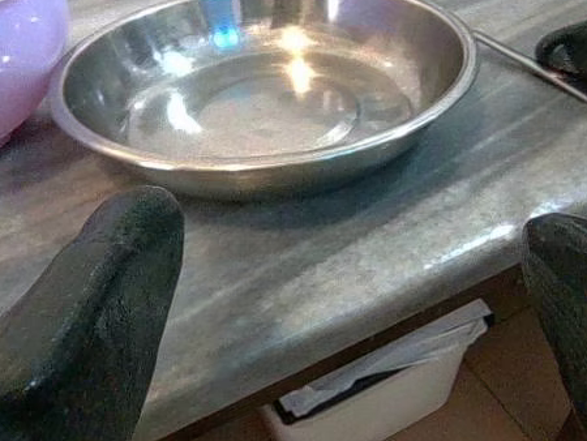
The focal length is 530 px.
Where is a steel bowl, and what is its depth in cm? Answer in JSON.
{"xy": [282, 88], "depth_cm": 23.0}
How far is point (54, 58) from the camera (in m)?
0.197
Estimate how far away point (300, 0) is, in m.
0.248
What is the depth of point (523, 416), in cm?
85.4
